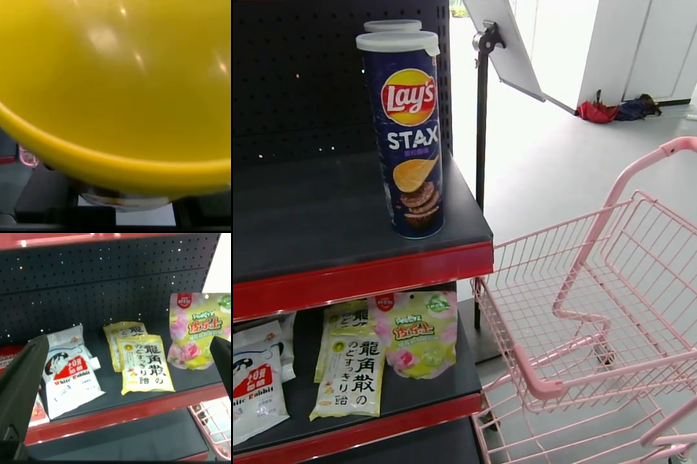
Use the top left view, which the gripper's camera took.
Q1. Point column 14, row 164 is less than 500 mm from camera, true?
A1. nope

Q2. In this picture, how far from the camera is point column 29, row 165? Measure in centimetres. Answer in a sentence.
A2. Point column 29, row 165 has a depth from the camera of 87.2 cm.

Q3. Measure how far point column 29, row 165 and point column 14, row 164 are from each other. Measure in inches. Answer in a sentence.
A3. Point column 14, row 164 lies at a distance from point column 29, row 165 of about 7.1 in.

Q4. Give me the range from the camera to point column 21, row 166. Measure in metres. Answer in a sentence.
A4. Measured from the camera, point column 21, row 166 is 1.005 m away.

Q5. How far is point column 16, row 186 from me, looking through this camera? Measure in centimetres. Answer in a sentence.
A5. Looking through the camera, point column 16, row 186 is about 98.3 cm away.

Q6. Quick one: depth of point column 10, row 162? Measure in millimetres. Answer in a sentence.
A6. The range from the camera to point column 10, row 162 is 893 mm.

